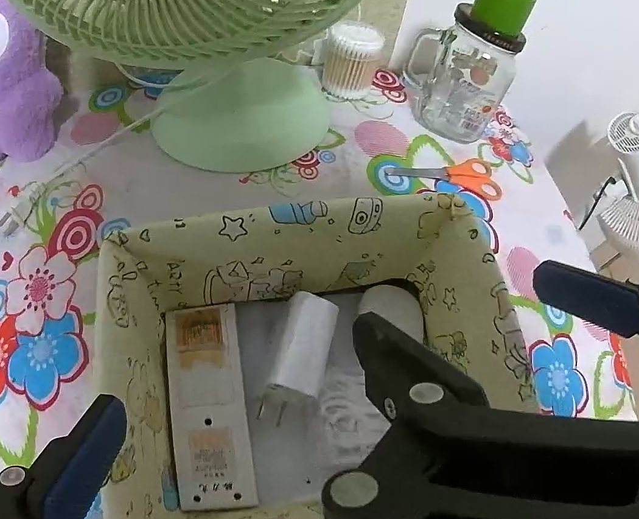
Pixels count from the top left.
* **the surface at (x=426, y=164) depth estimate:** 0.350 m
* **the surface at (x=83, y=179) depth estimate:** 0.282 m
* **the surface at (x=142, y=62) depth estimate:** 0.194 m
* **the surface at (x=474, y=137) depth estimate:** 0.366 m
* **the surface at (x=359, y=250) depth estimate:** 0.207 m
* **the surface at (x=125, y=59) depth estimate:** 0.188 m
